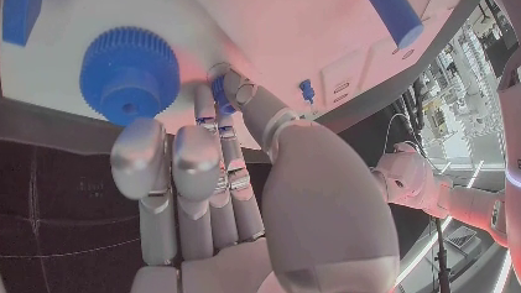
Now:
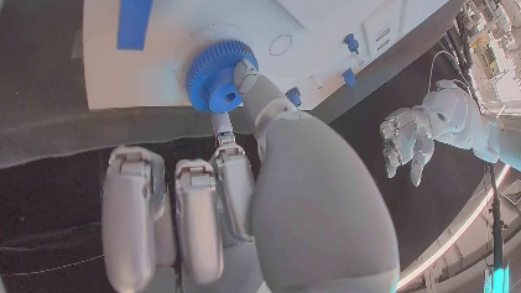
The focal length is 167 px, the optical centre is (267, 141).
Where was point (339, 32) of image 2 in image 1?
[294, 76]
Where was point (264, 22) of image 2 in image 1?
[196, 41]
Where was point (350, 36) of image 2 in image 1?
[306, 82]
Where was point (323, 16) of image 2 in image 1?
[272, 50]
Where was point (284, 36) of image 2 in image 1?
[223, 64]
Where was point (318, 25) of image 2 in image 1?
[265, 60]
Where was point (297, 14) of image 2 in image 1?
[236, 38]
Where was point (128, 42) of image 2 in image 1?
moved
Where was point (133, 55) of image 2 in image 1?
[40, 43]
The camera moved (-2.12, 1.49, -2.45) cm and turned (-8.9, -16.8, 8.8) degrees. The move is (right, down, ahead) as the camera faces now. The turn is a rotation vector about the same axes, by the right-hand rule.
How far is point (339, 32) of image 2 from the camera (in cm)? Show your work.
In image 1: (294, 76)
Lens distortion: too large to triangulate
Estimated depth ≈ 16.2 cm
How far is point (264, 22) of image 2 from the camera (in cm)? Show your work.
In image 1: (196, 41)
Lens distortion: too large to triangulate
Estimated depth ≈ 11.2 cm
